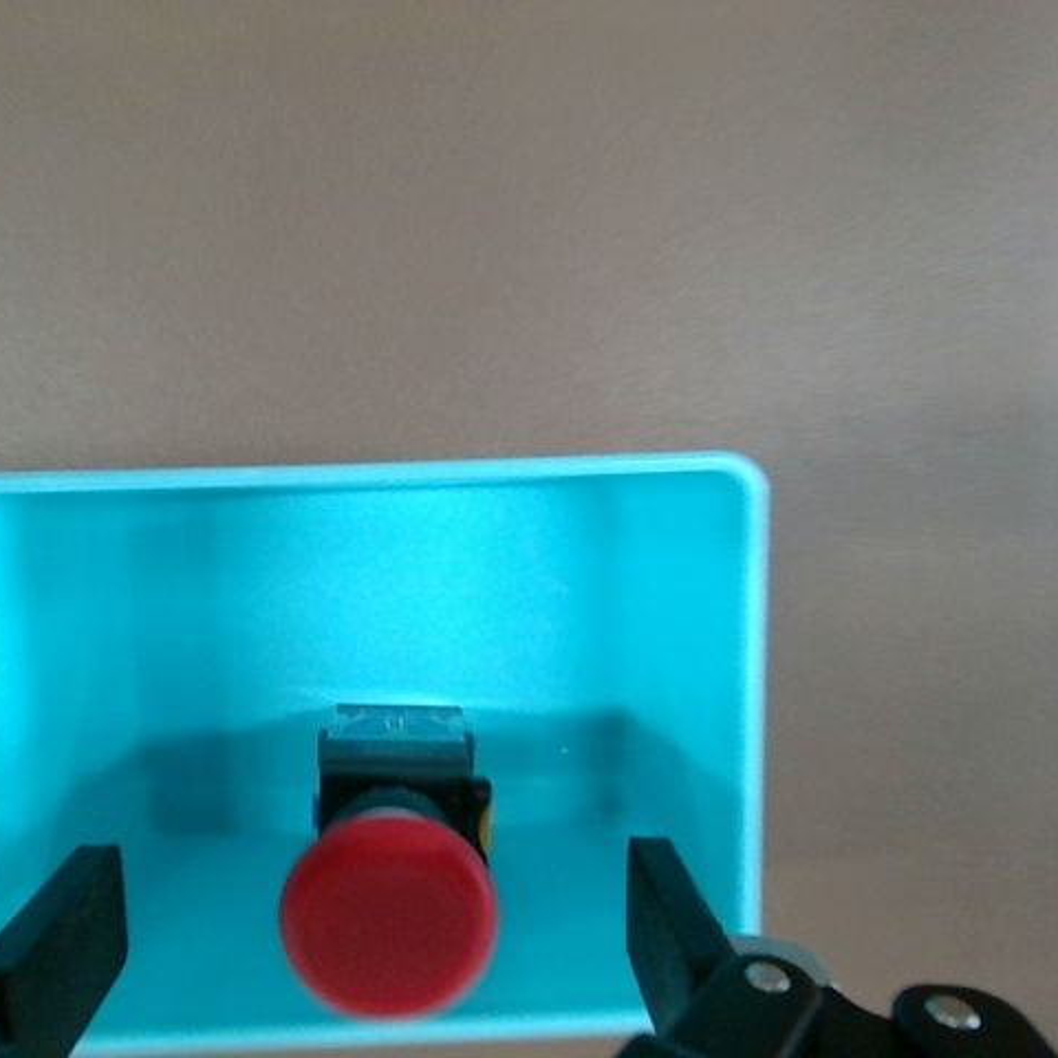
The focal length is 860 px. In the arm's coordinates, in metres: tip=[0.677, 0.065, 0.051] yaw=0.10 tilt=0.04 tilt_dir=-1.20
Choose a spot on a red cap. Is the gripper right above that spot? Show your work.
Red cap: pixel (391, 898)
Spot straight below the gripper: (380, 861)
Error right in the picture: about 0.003 m
Error up in the picture: about 0.004 m
Picture right, in the arm's axes = (cos(yaw), sin(yaw)) = (cos(0.10), sin(0.10)) = (0.995, 0.100)
Picture up, in the arm's axes = (-sin(yaw), cos(yaw)) = (-0.100, 0.995)
Move = error right * picture right + error up * picture up = 0.003 * (0.995, 0.100) + 0.004 * (-0.100, 0.995) = (0.003, 0.004) m
Target = tip + move = (0.677, 0.065) + (0.003, 0.004) = (0.680, 0.069) m
Length of the move = sqrt(0.003^2 + 0.004^2) = 0.005 m
Lined up (within 0.02 m)? 0.005 < 0.02, so yes
